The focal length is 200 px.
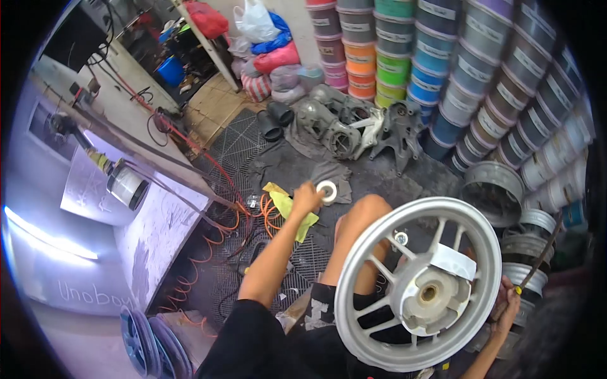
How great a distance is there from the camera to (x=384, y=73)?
0.68 m

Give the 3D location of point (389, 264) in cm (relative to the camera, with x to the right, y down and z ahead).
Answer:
(19.8, 18.2, 39.7)

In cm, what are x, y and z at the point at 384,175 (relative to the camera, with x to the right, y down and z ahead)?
(39.4, -5.8, 90.8)

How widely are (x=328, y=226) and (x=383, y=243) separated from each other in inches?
20.34

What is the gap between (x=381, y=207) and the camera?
38.7cm

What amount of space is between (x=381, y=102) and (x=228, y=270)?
3.920 feet

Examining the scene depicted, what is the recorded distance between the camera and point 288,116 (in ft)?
3.69

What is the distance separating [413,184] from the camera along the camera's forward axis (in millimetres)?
843

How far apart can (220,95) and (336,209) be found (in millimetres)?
1441

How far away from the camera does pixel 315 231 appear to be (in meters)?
0.90

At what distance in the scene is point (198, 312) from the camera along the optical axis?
0.82 metres

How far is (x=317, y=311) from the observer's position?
1.240 feet

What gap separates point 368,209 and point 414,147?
527mm

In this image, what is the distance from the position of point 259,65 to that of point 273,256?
1.10m

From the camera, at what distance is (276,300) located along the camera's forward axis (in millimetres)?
811

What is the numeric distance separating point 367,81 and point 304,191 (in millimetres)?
667

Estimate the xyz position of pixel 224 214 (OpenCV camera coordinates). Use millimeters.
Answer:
(-449, 156, 1022)

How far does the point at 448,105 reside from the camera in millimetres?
561

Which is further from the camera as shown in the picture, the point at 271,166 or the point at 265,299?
the point at 271,166
